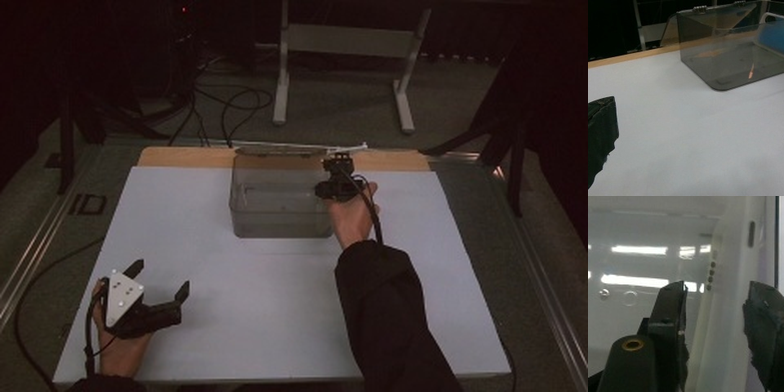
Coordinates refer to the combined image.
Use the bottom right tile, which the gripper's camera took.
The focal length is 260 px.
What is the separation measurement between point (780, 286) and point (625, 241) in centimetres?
13.7

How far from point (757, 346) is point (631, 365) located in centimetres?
4.4

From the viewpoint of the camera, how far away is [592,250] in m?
0.230

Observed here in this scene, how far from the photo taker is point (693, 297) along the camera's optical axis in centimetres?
20.8

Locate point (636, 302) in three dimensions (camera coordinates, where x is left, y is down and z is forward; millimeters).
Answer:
(40, 7, 211)

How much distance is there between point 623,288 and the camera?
21.6 centimetres

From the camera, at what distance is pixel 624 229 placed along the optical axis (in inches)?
9.20

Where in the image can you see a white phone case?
[723, 343]

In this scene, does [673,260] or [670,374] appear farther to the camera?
[673,260]

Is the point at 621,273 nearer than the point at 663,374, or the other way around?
the point at 663,374

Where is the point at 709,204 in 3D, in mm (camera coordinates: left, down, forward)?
(-21, -80, 233)

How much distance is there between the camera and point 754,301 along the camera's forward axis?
94 millimetres

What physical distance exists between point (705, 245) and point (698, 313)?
0.060 m

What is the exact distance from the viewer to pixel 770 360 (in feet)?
0.253

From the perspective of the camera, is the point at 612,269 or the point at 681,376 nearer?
the point at 681,376

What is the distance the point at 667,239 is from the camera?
0.227 m

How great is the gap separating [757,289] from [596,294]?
0.518ft

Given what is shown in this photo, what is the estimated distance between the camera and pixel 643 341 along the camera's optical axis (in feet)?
0.241
